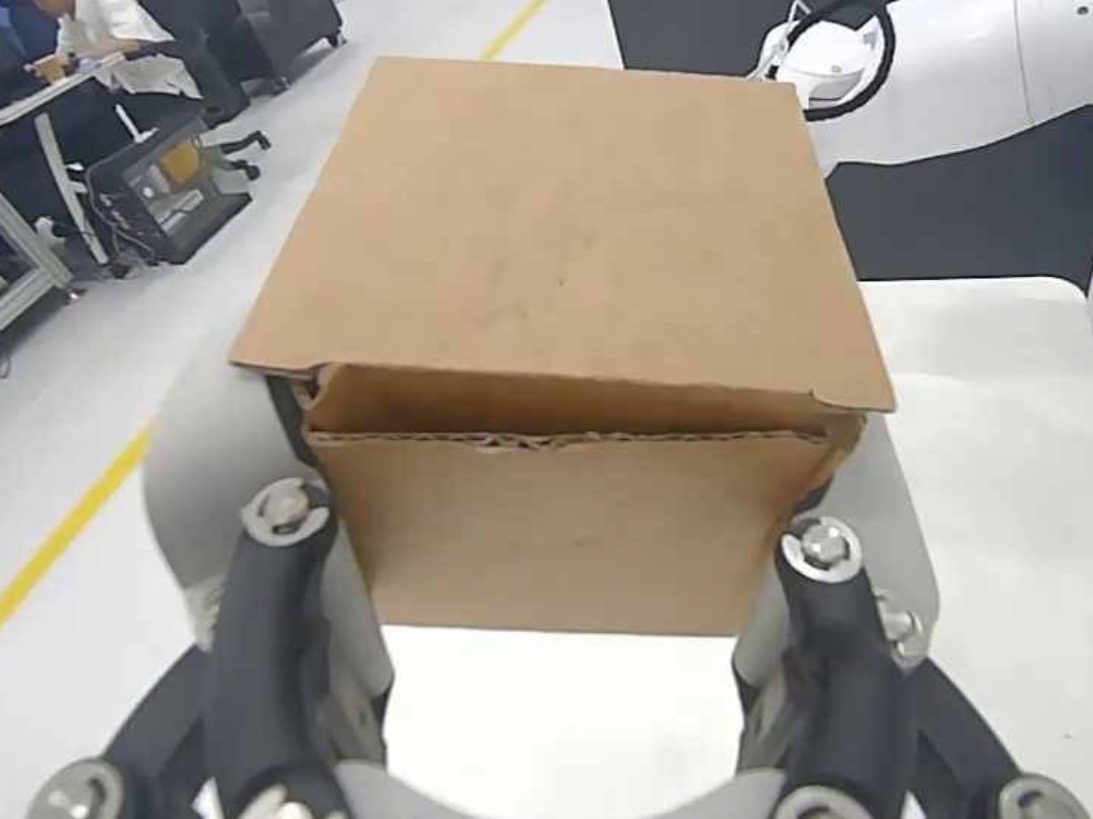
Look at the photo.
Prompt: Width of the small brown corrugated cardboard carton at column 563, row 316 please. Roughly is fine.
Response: I'd estimate 0.08 m.

